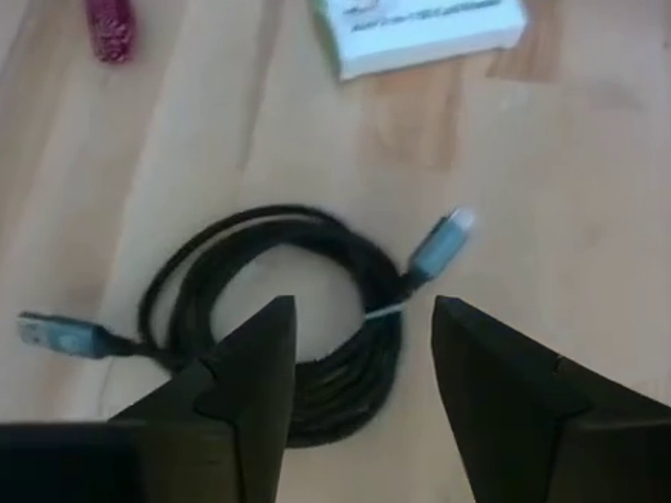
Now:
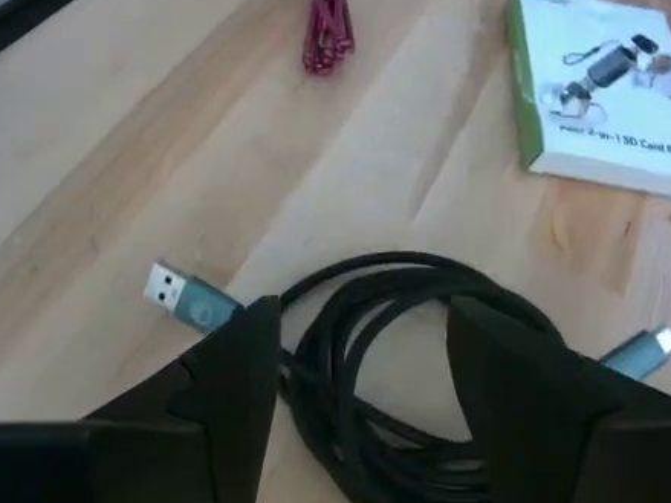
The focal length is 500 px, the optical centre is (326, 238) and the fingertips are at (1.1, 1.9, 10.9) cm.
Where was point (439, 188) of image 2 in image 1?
[262, 133]
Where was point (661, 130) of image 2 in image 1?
out of view
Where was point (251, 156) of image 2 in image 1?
[84, 169]
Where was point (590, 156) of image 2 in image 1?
[389, 48]
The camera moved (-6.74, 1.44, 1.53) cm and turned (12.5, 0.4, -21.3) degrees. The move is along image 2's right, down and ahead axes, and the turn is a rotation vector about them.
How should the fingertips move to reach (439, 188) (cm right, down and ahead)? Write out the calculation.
Same point in image 1: (262, 133)
Lens distortion: small
Without the rotation = (262, 133) rotated by (-12.5, -0.4, 21.3) degrees = (282, 225)
Shift in x = 282 - 439 = -157 px
Pixels from centre = 282 - 326 = -44 px
Depth = (focal length * move right - pixels from centre * move ahead) / shift = (500 * (-6.74) - (-44) * 1.53) / (-157) = (-3370 - (-67.32)) / (-157) = -3302.68 / (-157) = 21.0 cm
Right of the camera = (x - centre x) * depth / focal length = (439 - 326) * 21.0 / 500 = 4.7 cm
Down from the camera = (y - centre y) * depth / focal length = (188 - 238) * 21.0 / 500 = -2.1 cm
Offset = (right, down, depth) - fingertips = (4.7, -2.1, 21.0) - (1.1, 1.9, 10.9) = (3.6, -4.0, 10.1) cm
If I closed now, would that point be between the fingertips? no
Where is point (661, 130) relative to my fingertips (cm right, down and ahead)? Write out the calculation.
Same point in image 1: out of view, so can't triangulate
Estimated depth ≈ 22.1 cm
Right of the camera ≈ 15.0 cm
Down from the camera ≈ -4.8 cm
Offset = (right, down, depth) - fingertips = (15.0, -4.8, 22.1) - (1.1, 1.9, 10.9) = (13.9, -6.7, 11.2) cm
If I closed now, would that point be between the fingertips? no
